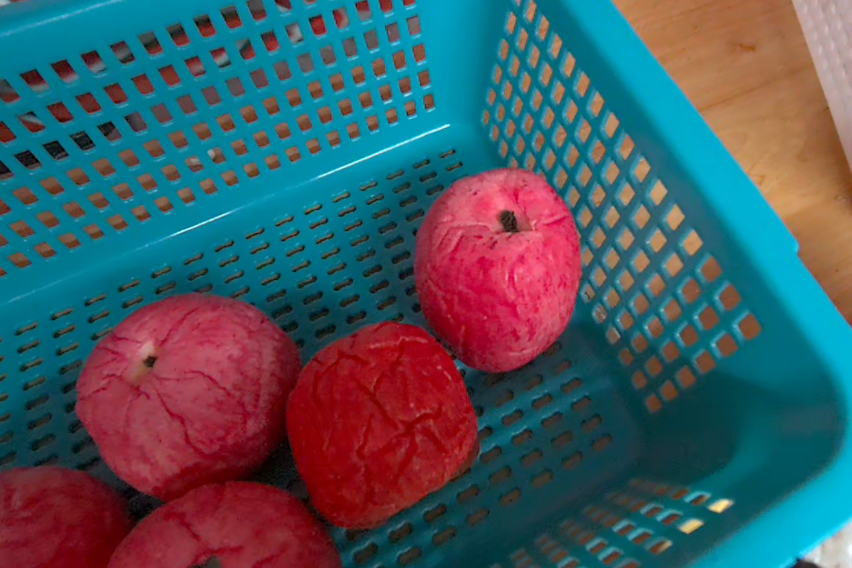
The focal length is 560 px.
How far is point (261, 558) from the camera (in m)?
0.17
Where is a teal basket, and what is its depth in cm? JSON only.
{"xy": [212, 121], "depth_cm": 25.0}
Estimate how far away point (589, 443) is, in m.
0.24
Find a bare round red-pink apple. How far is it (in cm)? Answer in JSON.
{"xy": [185, 381], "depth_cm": 18.7}
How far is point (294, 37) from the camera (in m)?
0.25
